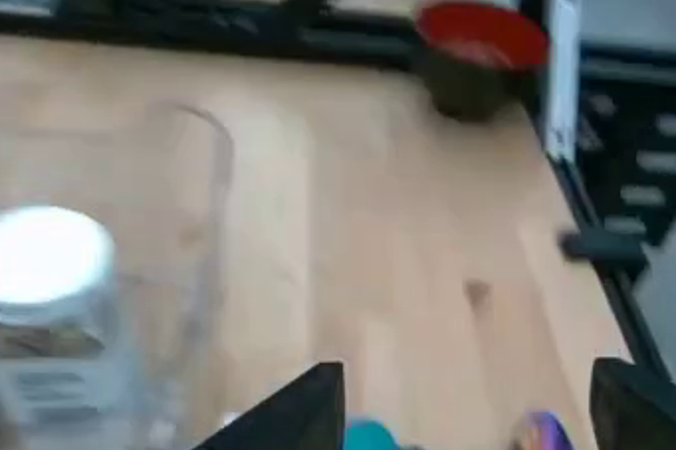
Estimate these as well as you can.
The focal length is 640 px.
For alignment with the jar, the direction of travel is left.
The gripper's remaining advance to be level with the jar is 95 millimeters.
